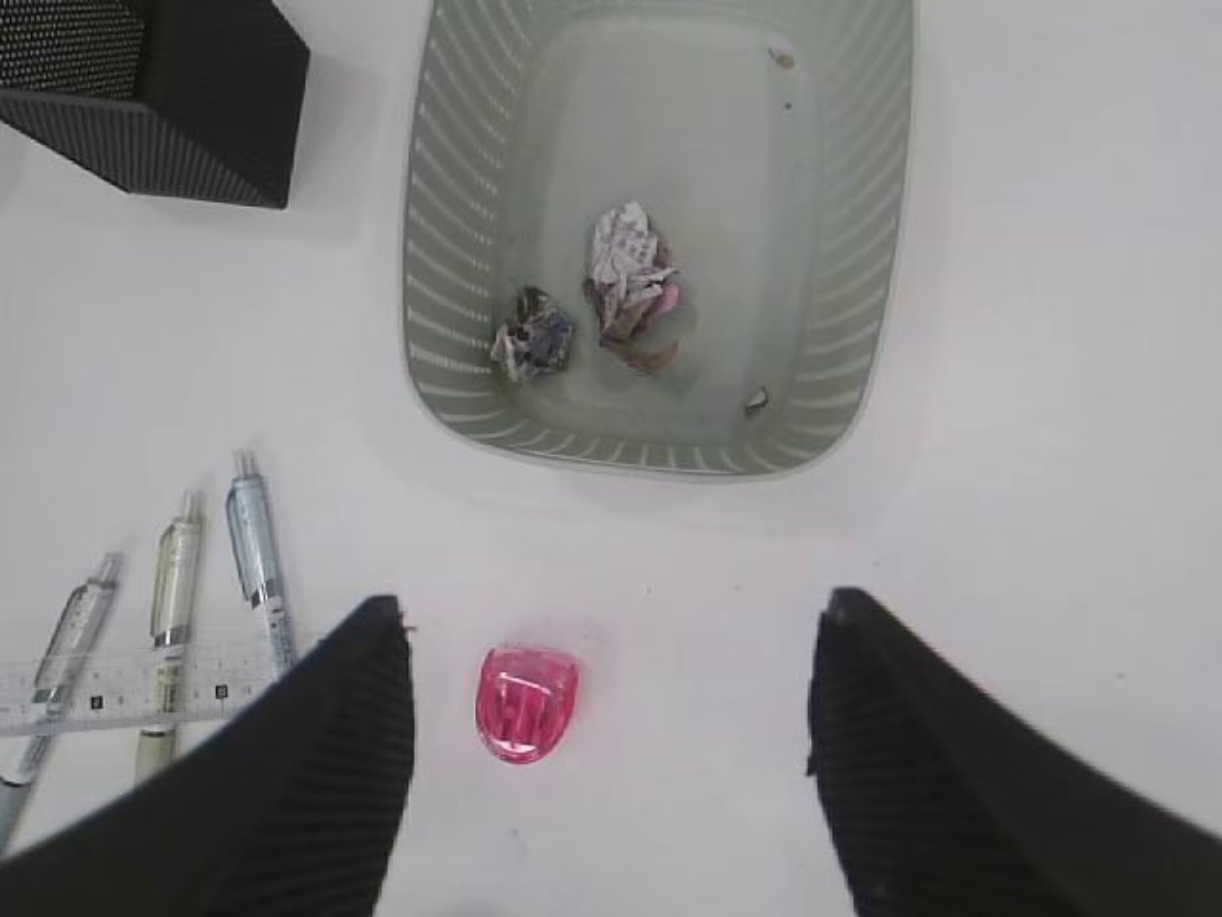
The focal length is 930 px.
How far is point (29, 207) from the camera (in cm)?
40.4
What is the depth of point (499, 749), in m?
0.353
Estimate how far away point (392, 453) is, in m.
0.386
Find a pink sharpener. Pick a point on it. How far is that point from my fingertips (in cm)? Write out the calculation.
Where the fingertips would meet: pixel (606, 620), depth ≈ 12.1 cm
Pink sharpener: pixel (526, 702), depth ≈ 35.7 cm
Forward = object depth - fingertip depth = 35.7 - 12.1 = 23.6 cm
Right of the fingertips ≈ -3.3 cm
Down from the fingertips ≈ 8.0 cm
Straight-line distance = √(forward² + right² + down²) = √(23.6² + (-3.3)² + 8.0²) = 25.1 cm
